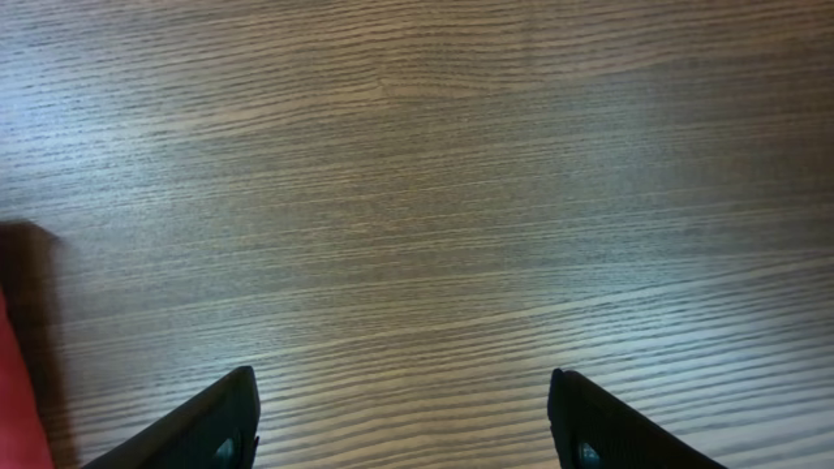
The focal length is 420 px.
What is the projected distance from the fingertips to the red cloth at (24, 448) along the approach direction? It's 7.8 centimetres.
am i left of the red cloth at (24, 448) no
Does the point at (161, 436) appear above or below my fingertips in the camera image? The point at (161, 436) appears below the fingertips in the camera image.
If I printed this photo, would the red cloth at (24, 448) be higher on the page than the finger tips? No.
